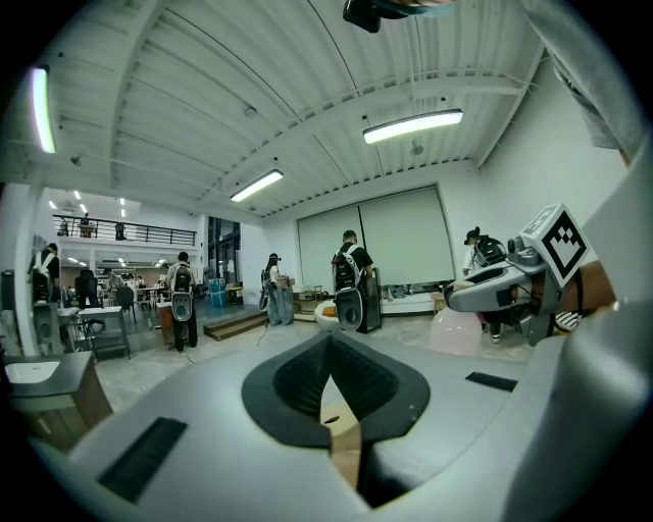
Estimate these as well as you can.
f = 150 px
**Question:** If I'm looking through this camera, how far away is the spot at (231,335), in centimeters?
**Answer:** 259.6 cm

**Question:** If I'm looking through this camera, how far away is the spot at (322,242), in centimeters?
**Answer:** 395.7 cm

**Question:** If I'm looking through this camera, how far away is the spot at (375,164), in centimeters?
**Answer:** 266.0 cm

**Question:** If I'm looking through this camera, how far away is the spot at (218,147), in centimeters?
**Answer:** 165.0 cm

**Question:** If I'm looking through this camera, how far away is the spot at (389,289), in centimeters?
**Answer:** 308.8 cm

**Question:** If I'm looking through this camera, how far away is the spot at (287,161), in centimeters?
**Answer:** 231.5 cm

